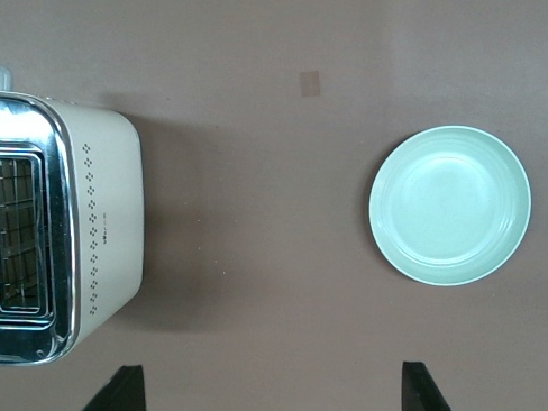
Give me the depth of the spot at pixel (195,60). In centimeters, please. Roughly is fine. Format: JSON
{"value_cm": 54}
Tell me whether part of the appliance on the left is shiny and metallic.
Yes, it is.
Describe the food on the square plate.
The plate is round, not square, and there is no food on it.
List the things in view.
A toaster, a plate and two dark gripper fingers.
